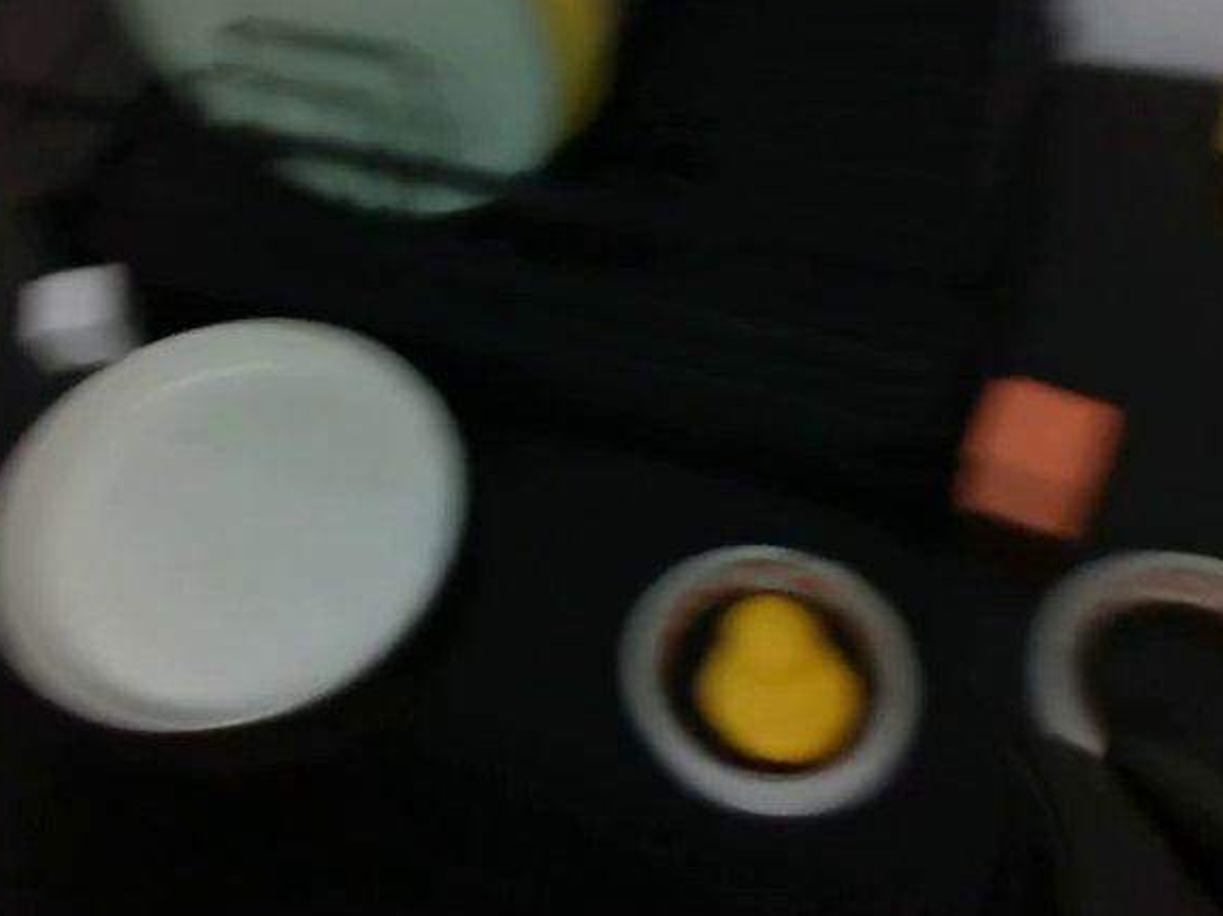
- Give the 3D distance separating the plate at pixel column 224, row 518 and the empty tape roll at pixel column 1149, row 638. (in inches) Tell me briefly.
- The distance is about 13.7 inches.
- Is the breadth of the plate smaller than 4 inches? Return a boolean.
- false
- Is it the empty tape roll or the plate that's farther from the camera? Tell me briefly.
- My answer is the plate.
